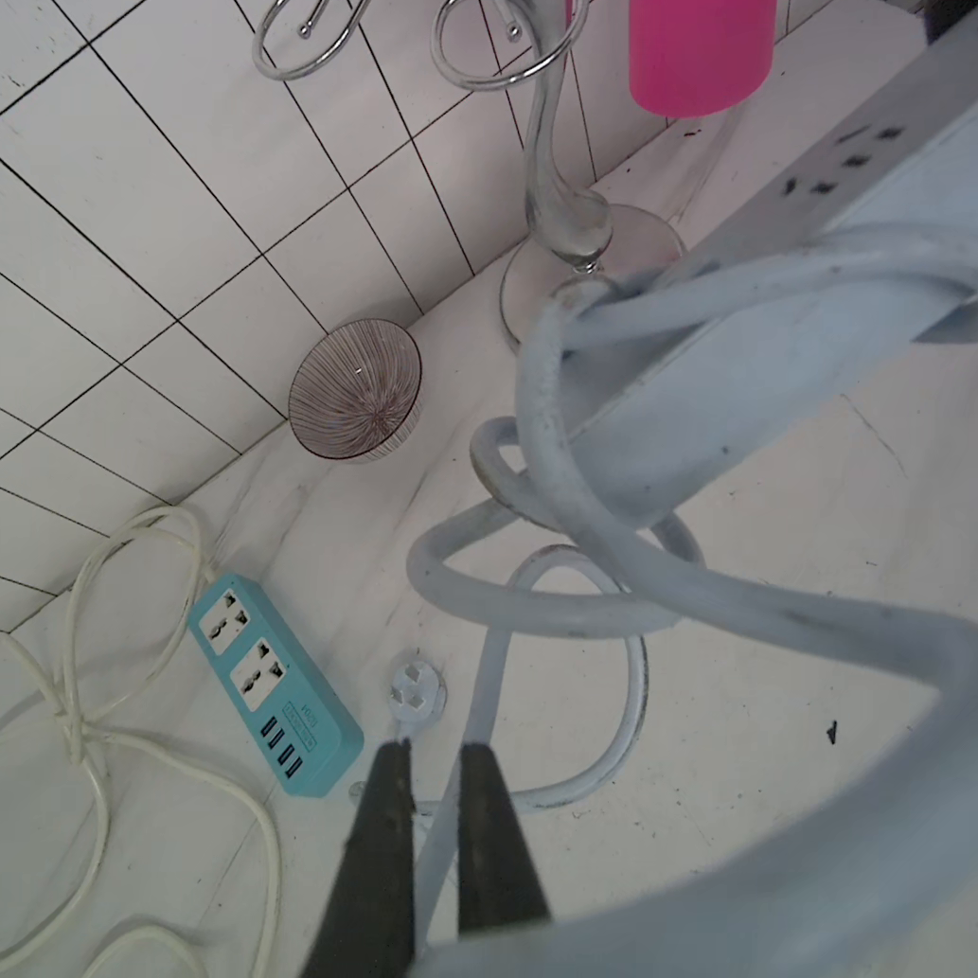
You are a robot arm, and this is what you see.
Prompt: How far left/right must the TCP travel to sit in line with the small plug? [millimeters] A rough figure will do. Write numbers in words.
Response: Left by six millimetres

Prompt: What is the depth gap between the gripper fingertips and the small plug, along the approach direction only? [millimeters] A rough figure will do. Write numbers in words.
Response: Two hundred thirty millimetres

